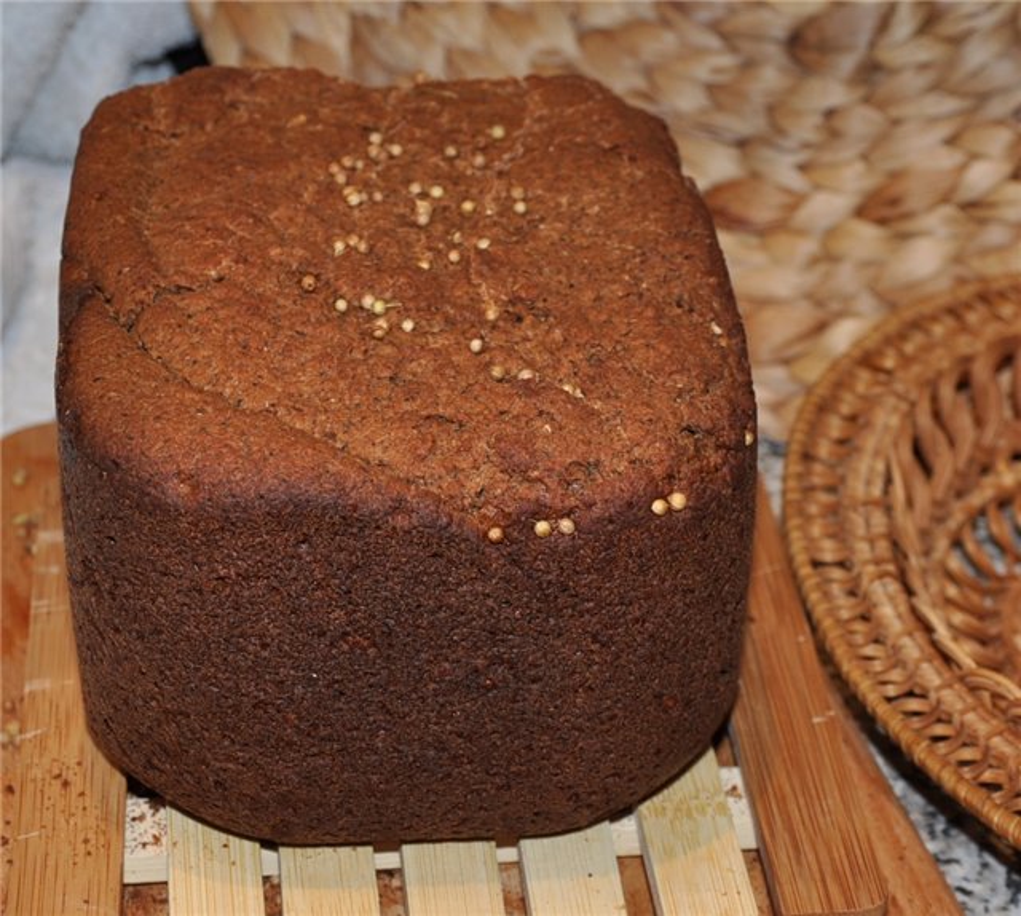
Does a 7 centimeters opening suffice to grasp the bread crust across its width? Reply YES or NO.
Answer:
NO
